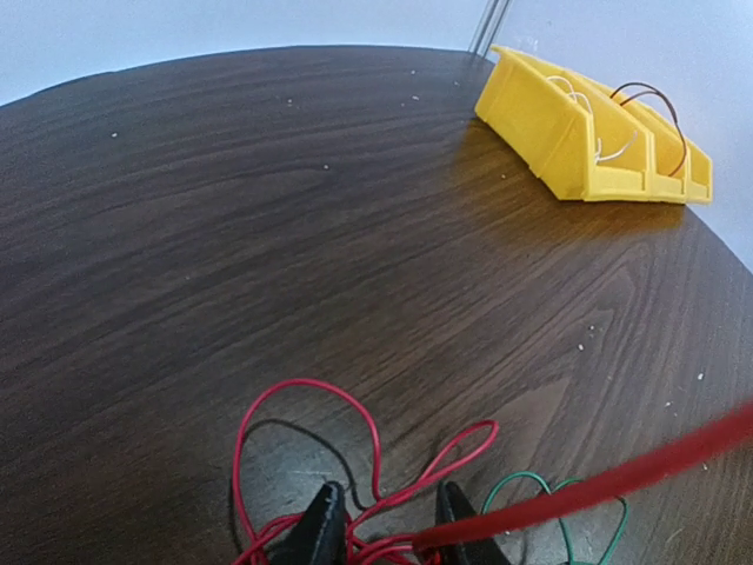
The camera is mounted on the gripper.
lateral move to align with the yellow bin at pixel (526, 102) (m)	right 0.12
vertical aim offset for the yellow bin at pixel (526, 102), gripper frame (m)	up 0.11
end effector advance needed to reach the yellow bin at pixel (526, 102) (m)	0.29
